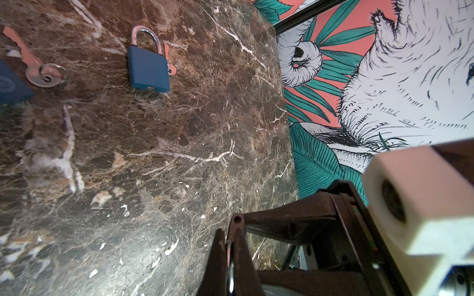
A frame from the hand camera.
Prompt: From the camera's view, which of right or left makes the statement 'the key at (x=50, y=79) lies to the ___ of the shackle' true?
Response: left

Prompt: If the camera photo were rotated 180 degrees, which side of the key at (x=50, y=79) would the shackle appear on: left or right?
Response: left

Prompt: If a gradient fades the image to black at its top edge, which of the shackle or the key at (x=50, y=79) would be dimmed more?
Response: the shackle

